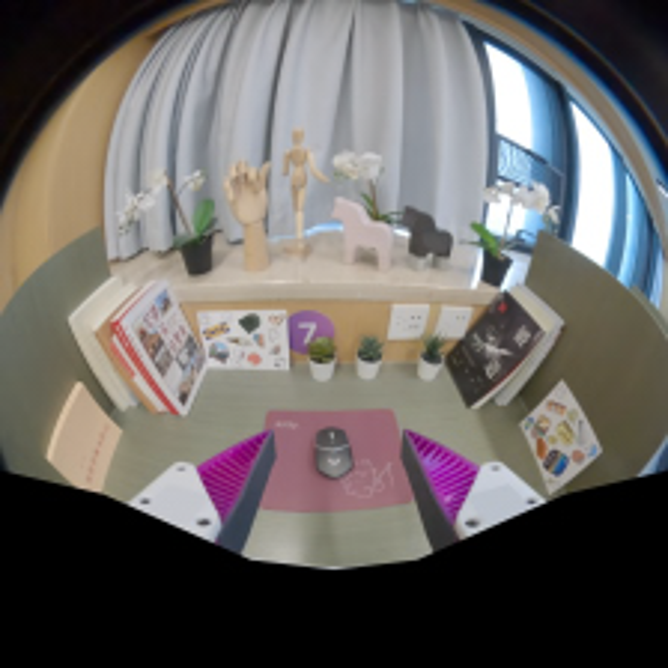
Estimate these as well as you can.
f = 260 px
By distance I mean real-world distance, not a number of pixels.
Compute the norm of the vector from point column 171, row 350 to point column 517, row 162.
~144.7 cm.

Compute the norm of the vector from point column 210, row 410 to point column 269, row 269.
~33.7 cm.

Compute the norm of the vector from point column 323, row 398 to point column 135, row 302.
~43.9 cm.

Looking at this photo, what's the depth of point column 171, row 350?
~46.7 cm.

